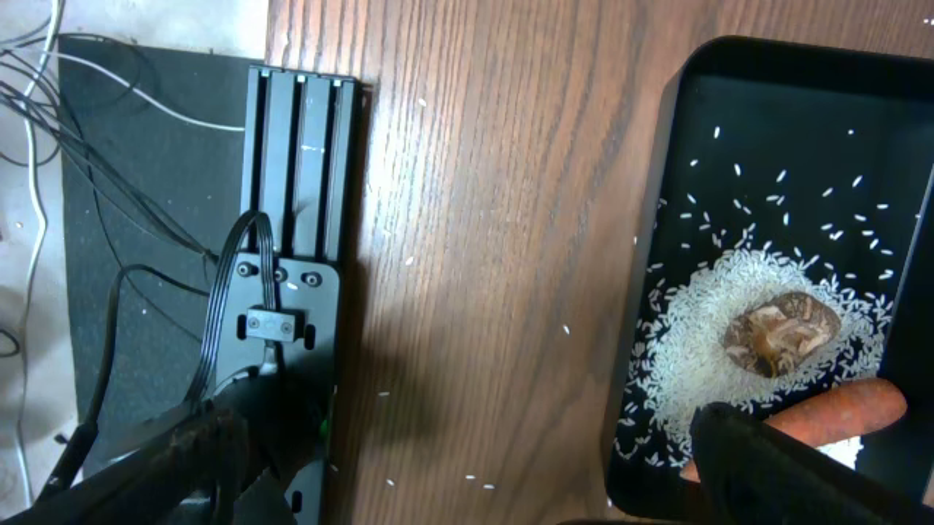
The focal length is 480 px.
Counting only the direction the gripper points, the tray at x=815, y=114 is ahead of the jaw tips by 0.210 meters.
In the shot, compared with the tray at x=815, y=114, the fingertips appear lower.
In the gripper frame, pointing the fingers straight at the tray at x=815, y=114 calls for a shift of 0.198 meters to the right and 0.030 meters up.
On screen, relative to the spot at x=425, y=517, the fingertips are higher.
